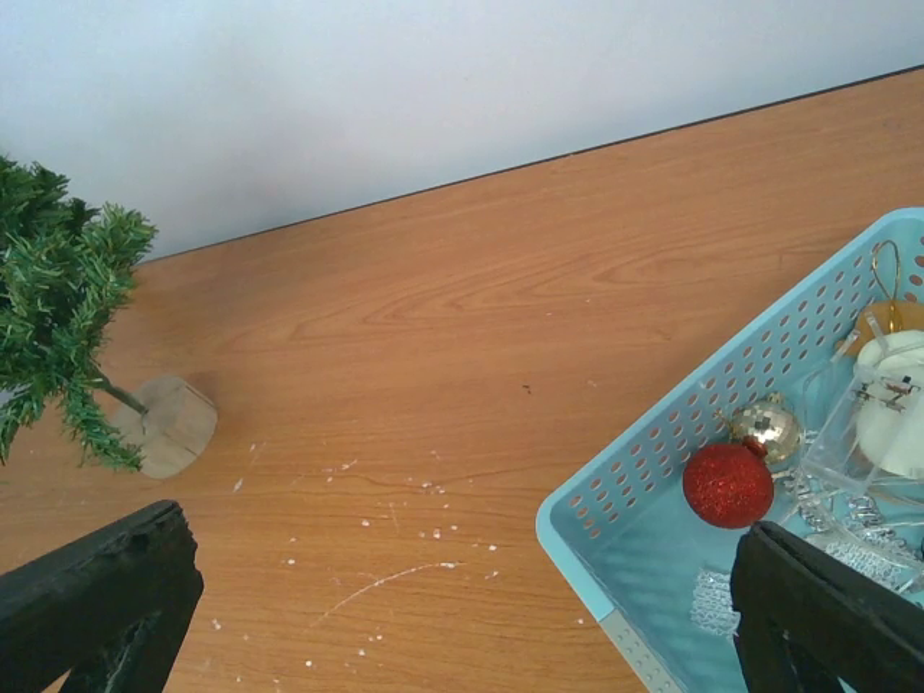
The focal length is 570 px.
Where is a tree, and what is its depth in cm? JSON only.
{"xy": [68, 253], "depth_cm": 42.0}
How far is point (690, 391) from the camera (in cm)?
31.7
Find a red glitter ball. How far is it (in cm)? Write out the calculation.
Location: (726, 480)
Edges: (728, 443), (728, 527)
Apparent size = 527 - 443 = 84 px
Physical size: about 4.7 cm
Distance from the camera = focal length * physical size / apparent size = 570 * 4.7 / 84 = 31.9 cm
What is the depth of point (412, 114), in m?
0.642
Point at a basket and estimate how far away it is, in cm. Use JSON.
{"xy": [621, 533], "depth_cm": 35.7}
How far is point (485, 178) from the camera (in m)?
0.662
